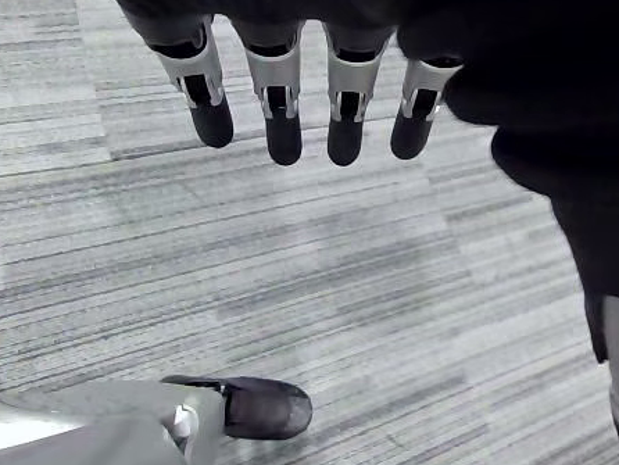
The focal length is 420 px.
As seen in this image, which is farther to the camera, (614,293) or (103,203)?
(103,203)

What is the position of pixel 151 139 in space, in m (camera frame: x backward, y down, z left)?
(-0.612, -0.129, 0.216)

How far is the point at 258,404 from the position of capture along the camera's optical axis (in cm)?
47.7

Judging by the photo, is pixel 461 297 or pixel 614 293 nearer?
pixel 614 293

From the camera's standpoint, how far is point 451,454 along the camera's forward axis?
536 mm

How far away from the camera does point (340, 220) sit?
0.617m

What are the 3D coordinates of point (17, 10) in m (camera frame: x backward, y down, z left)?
(-0.636, -0.314, 0.408)

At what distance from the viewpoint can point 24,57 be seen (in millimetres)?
618

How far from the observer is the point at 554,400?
22.52 inches

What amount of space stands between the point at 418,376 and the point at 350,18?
0.556 meters

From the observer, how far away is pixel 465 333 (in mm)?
587

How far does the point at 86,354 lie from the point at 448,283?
1.541 ft

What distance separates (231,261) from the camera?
577mm

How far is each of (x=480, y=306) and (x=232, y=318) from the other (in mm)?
353

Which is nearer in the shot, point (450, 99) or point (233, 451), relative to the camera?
point (450, 99)

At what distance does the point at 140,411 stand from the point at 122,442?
1.53 inches

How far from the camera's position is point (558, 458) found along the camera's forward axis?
54.8 cm

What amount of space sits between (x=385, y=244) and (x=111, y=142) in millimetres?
401

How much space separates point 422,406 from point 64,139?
588 millimetres

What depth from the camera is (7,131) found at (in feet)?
1.928

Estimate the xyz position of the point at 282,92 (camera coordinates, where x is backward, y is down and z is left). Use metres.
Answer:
(-0.153, -0.051, 0.010)
